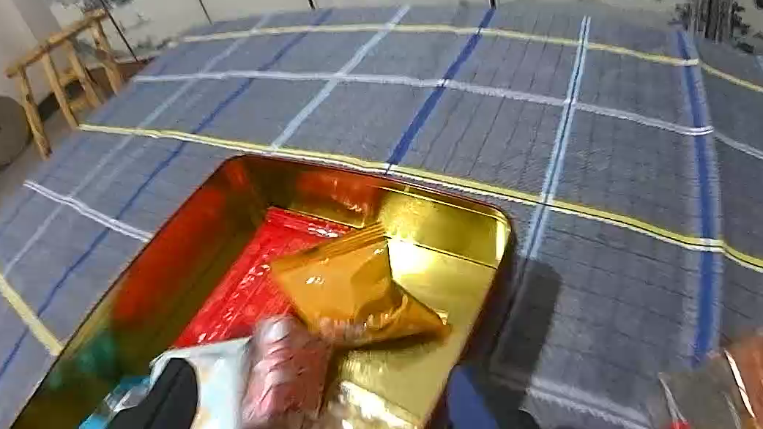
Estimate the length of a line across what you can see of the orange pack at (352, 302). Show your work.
Real size ≈ 4.5 cm
Endpoints: (311, 330), (393, 275)
Size in the image = sqrt((393 - 311)^2 + (330 - 275)^2) = 99 px
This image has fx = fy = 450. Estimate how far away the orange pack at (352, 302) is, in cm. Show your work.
Distance from the camera = focal length * real size / size in the image = 450 * 4.5 / 99 = 20.5 cm
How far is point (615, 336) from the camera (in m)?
0.176
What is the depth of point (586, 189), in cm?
23.4
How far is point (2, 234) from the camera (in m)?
0.423
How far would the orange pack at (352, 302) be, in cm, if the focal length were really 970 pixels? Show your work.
Distance from the camera = focal length * real size / size in the image = 970 * 4.5 / 99 = 44.1 cm
